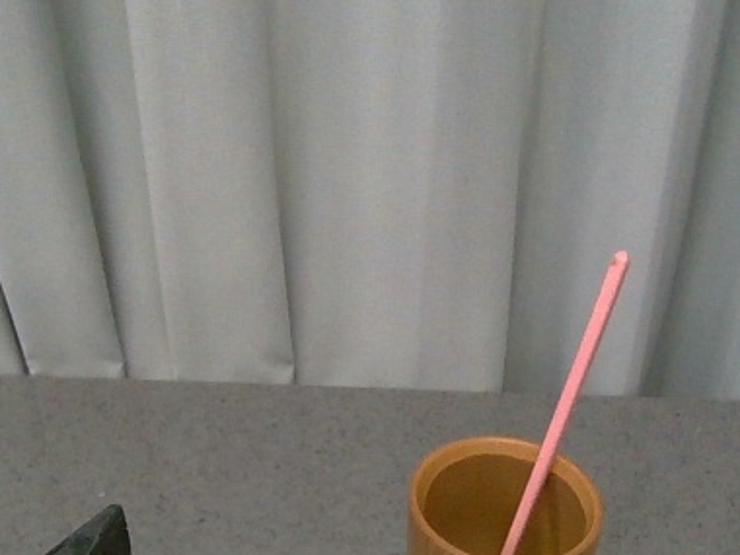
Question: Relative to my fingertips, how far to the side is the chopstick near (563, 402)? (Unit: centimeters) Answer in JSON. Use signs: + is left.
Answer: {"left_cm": -7.8}

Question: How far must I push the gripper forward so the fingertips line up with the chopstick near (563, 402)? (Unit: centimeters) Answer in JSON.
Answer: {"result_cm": 21.2}

